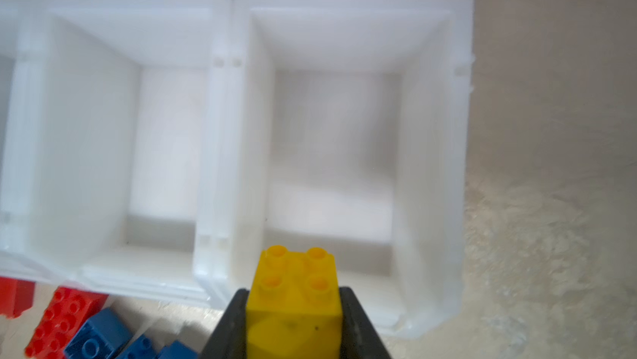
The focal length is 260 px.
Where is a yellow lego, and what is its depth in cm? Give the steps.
Position in the image: (293, 302)
Opposite edges: (246, 318), (342, 320)
Size in pixels = √((342 - 246)² + (320 - 318)²) = 96 px
Physical size ≈ 3.0 cm
Depth = focal length × physical size / size in pixels = 260 × 3.0 / 96 = 8.1 cm
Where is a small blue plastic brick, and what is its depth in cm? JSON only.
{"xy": [103, 335], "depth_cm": 20.0}
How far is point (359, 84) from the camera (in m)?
0.201
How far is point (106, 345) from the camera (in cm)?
20.3
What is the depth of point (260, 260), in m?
0.098
